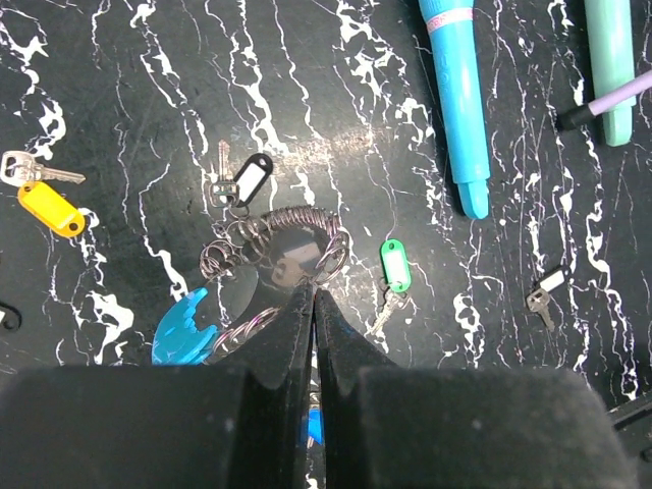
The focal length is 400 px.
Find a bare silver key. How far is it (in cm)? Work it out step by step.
Pixel: (222, 196)
Endpoints: (223, 141), (223, 206)
Size in the image = 206 − 141 = 65 px
Actual size ≈ 5.2 cm
Depth = focal length × actual size / size in the image = 400 × 5.2 / 65 = 32.0 cm
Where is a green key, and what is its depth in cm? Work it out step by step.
Pixel: (392, 252)
Endpoints: (390, 239), (401, 292)
Size in the image = √((401 − 390)² + (292 − 239)²) = 54 px
Actual size ≈ 5.0 cm
Depth = focal length × actual size / size in the image = 400 × 5.0 / 54 = 37.0 cm
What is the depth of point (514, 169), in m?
0.39
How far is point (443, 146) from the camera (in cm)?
36.9
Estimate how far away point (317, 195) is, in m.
0.34
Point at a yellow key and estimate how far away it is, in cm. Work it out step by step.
Pixel: (37, 196)
Endpoints: (41, 221), (61, 197)
Size in the image = √((61 − 41)² + (221 − 197)²) = 31 px
Actual size ≈ 2.2 cm
Depth = focal length × actual size / size in the image = 400 × 2.2 / 31 = 28.4 cm
